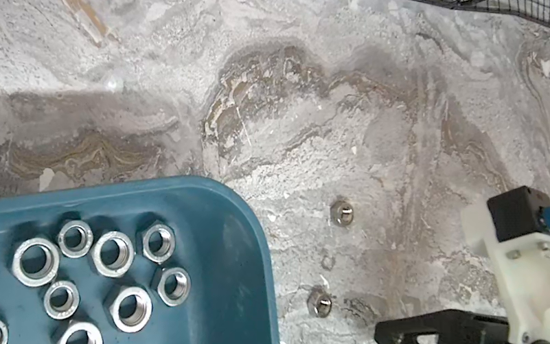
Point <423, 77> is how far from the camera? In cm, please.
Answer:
Estimated at 43.5 cm.
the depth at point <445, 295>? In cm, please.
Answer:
Its depth is about 45.5 cm.
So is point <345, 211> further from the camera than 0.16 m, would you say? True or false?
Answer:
True.
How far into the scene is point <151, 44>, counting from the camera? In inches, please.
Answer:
Somewhere near 10.5 in.
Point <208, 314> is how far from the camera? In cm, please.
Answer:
That's 27.6 cm.
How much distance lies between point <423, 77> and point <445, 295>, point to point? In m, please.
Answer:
Looks like 0.183 m.
